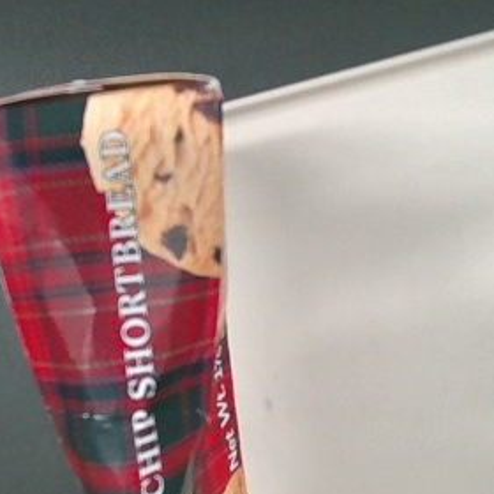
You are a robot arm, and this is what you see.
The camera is 11.5 in above the tabletop.
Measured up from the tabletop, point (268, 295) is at 0.0 in.
